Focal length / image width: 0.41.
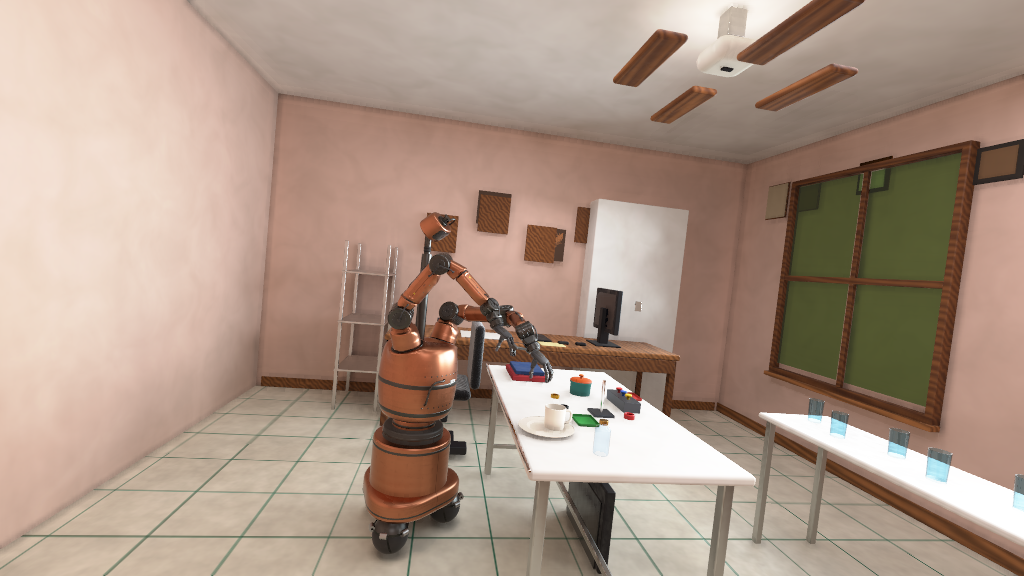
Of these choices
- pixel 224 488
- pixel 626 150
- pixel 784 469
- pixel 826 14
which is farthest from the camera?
pixel 626 150

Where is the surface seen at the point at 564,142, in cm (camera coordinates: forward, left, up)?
(462.0, -55.7, 154.4)

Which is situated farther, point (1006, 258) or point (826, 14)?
point (1006, 258)

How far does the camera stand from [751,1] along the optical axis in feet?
7.17

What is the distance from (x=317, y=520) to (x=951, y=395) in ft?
12.77

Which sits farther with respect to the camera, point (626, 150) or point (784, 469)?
point (626, 150)

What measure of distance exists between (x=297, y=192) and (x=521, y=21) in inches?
110.59

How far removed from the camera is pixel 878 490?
10.386 feet

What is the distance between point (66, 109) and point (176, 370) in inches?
67.72

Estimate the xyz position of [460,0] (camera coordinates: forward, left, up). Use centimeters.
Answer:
(242.1, 28.6, 159.9)

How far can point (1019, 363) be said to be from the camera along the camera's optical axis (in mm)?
2478

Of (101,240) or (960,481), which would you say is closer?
(960,481)

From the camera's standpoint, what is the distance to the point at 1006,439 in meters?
2.50

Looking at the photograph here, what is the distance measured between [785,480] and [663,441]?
7.296 ft

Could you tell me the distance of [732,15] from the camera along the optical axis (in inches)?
87.92

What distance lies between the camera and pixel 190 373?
3135 millimetres

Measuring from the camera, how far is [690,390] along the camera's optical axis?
5.00 meters

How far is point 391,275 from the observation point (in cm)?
402.5

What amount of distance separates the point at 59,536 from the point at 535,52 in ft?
11.79

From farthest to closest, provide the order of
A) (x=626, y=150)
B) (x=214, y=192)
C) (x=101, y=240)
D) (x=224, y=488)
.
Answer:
(x=626, y=150) > (x=214, y=192) > (x=224, y=488) > (x=101, y=240)

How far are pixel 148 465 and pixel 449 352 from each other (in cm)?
207.1

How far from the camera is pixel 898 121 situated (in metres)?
3.29

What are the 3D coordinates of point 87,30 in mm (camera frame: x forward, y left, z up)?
(2020, 1969, 1194)
